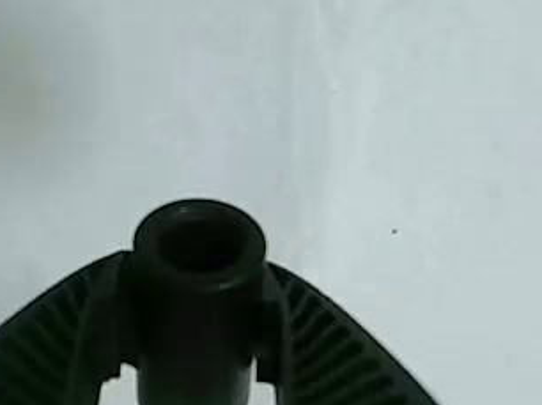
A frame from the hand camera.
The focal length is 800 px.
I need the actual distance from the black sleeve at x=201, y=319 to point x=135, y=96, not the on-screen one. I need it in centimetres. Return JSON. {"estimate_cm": 7.6}
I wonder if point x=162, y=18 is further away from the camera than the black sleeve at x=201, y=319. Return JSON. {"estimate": true}
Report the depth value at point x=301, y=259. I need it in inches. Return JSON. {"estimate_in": 7.7}
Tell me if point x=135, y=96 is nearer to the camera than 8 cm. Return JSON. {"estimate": false}
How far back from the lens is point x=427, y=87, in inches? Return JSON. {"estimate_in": 7.4}
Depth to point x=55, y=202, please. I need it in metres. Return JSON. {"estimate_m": 0.184}
